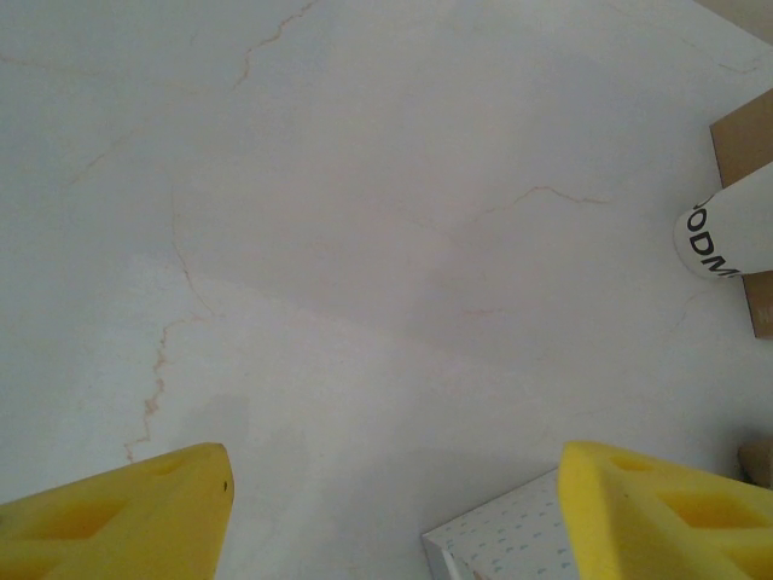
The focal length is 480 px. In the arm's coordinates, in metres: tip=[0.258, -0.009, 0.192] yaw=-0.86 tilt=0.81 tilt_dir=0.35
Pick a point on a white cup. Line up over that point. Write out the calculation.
White cup: pixel (722, 238)
Where the gripper would land: (281, 447)
Gap right in the image ≈ 0.310 m
Gap up in the image ≈ 0.142 m
Image right, in the arm's axes = (cos(yaw), sin(yaw)) = (cos(-0.86), sin(-0.86)) = (0.652, -0.758)
Image up, in the arm's axes = (-sin(yaw), cos(yaw)) = (0.758, 0.652)
Move = gap right · image right + gap up · image up = 0.310 · (0.652, -0.758) + 0.142 · (0.758, 0.652) = (0.310, -0.142) m
New position = tip + move = (0.258, -0.009) + (0.310, -0.142) = (0.568, -0.151) m
Length of the move = √(0.310² + (-0.142)²) = 0.341 m
Lined up before the move (within 0.02 m)? 0.341 ≥ 0.02, so no
